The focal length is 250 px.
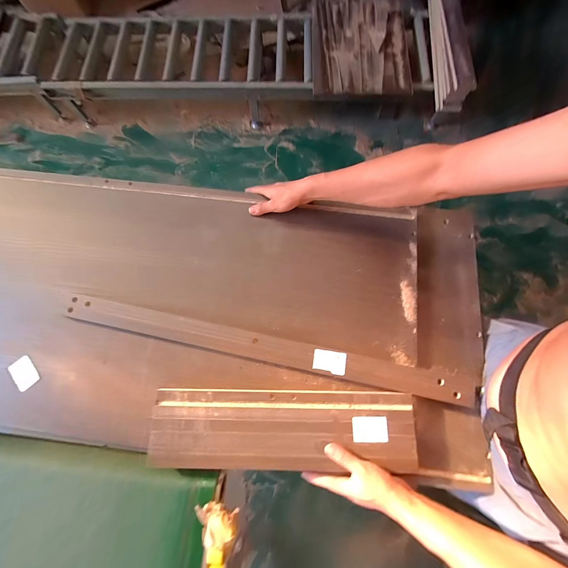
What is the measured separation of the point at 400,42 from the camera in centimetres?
153.4

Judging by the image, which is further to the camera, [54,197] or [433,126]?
[433,126]

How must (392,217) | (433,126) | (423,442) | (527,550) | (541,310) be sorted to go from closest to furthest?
(527,550) < (423,442) < (392,217) < (541,310) < (433,126)

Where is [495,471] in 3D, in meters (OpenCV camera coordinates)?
(0.385, 0.343, 0.453)

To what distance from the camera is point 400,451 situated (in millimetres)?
446

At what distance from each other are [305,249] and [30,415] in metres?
0.646

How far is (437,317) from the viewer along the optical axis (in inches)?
21.24

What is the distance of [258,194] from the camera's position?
1.915 ft

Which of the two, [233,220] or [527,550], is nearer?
[527,550]

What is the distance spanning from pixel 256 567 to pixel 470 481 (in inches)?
47.10

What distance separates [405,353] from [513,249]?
1540 mm

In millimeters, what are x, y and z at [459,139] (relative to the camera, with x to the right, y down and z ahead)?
(1284, -1056, 1811)

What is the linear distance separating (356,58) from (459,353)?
175.9 cm

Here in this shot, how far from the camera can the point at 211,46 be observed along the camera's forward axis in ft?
6.419

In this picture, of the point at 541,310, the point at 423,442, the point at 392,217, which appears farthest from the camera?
the point at 541,310

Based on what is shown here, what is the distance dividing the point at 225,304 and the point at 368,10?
2.153 meters

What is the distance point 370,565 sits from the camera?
122.6 centimetres

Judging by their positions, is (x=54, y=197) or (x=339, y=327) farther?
(x=54, y=197)

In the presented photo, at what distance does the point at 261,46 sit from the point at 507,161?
223.8cm

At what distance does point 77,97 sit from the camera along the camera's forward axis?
1.563 m

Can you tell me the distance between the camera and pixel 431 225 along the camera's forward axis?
0.594 m

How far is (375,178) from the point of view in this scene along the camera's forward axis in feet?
1.458

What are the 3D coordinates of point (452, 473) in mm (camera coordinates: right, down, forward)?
(320, 360, 472)
